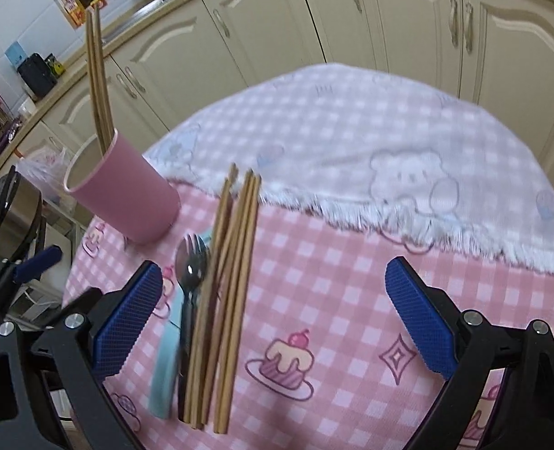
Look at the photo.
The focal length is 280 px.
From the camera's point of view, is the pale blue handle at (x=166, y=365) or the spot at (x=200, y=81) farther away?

The spot at (x=200, y=81) lies farther out.

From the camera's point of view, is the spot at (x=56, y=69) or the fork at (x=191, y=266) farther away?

The spot at (x=56, y=69) lies farther out.

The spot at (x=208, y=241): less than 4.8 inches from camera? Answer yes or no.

no

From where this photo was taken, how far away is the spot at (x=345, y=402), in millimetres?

It's roughly 160 millimetres from the lens.

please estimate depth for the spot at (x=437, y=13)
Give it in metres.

The depth is 0.484 metres.

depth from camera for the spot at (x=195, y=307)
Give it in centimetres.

Its depth is about 22.7 centimetres.

